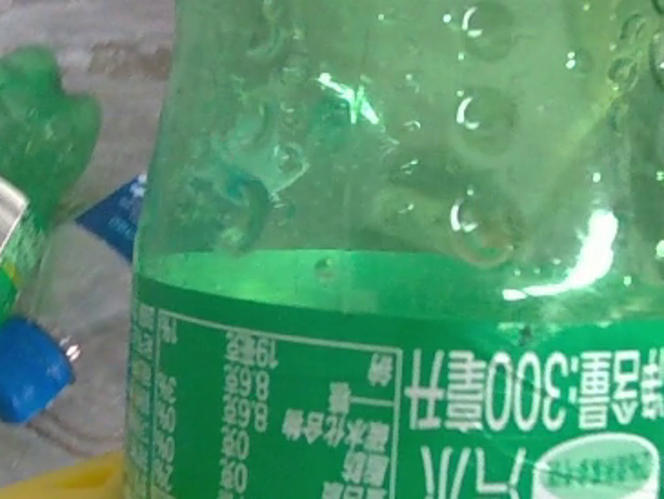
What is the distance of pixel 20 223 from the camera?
25.0cm

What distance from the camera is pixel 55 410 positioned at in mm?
267

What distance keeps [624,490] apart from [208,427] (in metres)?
0.033

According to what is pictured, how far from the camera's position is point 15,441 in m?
0.258

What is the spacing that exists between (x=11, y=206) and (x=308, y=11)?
215mm

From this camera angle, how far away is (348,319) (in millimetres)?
54

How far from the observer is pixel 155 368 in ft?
0.204

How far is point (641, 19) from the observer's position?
0.208 ft

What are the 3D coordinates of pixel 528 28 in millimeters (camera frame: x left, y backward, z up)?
(-17, -60, 19)

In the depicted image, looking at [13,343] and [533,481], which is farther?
[13,343]

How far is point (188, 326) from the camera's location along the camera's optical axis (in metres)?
0.059

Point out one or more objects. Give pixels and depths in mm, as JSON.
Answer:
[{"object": "green printed label", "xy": [412, 465], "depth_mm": 52}]

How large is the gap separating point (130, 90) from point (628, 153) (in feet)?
1.098

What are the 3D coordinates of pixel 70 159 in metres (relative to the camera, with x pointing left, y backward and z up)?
(0.100, -0.278, 0.035)

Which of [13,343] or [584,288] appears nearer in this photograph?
[584,288]

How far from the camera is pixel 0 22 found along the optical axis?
361 millimetres

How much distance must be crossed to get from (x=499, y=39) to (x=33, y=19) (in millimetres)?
367
